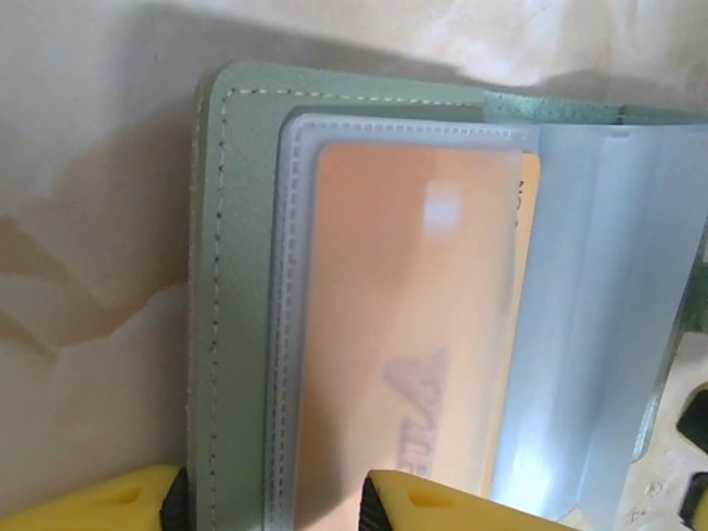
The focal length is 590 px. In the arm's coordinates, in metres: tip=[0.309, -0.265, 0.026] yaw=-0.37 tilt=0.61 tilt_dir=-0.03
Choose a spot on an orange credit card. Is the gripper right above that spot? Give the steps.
Orange credit card: at (399, 338)
Spot straight below the gripper: (276, 496)
Gap right in the picture ≈ 0.024 m
Gap up in the picture ≈ 0.022 m
Picture right, in the arm's axes = (cos(yaw), sin(yaw)) = (cos(-0.37), sin(-0.37)) = (0.932, -0.362)
Picture up, in the arm's axes = (-sin(yaw), cos(yaw)) = (0.362, 0.932)
Move = gap right × picture right + gap up × picture up = 0.024 × (0.932, -0.362) + 0.022 × (0.362, 0.932) = (0.030, 0.012) m
New position = tip + move = (0.309, -0.265) + (0.030, 0.012) = (0.339, -0.253) m
Distance to move = √(0.030² + 0.012²) = 0.032 m
Lined up (within 0.02 m)? 0.032 ≥ 0.02, so no
